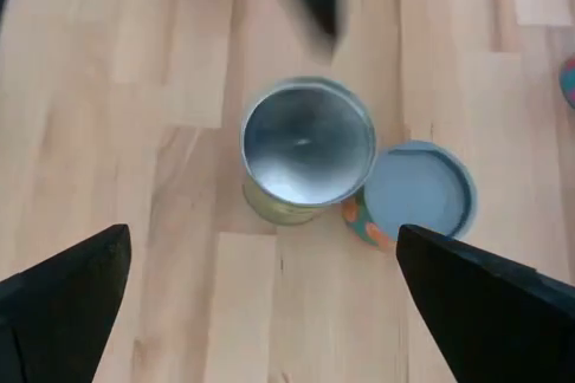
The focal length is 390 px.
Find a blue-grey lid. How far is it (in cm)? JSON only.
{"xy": [419, 192], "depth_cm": 22.8}
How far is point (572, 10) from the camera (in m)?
0.31
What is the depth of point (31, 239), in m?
0.28
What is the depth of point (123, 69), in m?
0.31
